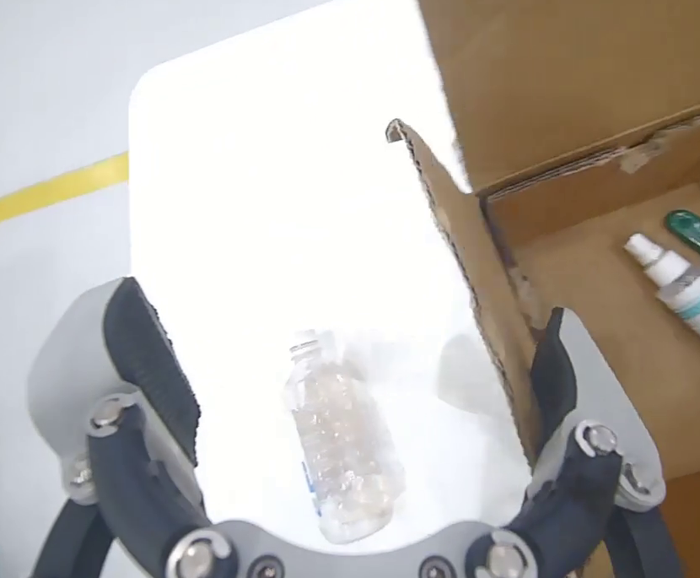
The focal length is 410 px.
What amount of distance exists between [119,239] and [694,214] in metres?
1.414

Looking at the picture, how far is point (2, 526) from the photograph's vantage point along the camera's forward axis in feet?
4.394

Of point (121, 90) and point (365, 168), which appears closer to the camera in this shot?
point (365, 168)

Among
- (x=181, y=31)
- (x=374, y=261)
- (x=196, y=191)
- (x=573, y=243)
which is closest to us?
(x=573, y=243)

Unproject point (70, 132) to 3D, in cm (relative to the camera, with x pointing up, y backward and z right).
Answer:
(55.2, -140.0, -99.1)

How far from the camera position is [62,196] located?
54.36 inches

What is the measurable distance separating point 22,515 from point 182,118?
1.583m

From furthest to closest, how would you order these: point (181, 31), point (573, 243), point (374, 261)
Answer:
point (181, 31) → point (374, 261) → point (573, 243)

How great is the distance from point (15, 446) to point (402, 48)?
1731 mm

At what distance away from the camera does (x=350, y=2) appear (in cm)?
43.0

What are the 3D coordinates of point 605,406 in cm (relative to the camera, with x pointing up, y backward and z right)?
(-2.7, -9.0, 5.9)

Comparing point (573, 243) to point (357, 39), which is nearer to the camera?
point (573, 243)

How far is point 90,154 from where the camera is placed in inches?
53.47

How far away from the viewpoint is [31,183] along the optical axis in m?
1.438

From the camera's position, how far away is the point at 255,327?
42.8cm

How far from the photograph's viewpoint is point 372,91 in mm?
413

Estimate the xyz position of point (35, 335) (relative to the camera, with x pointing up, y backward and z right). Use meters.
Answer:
(-0.160, -1.362, -1.085)

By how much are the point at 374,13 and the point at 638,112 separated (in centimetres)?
33.2

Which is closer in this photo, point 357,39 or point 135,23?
point 357,39

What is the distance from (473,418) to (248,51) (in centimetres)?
46.7

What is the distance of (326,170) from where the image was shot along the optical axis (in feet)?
1.381

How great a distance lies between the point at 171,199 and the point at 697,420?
560mm

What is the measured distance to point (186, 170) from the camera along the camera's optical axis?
1.563ft
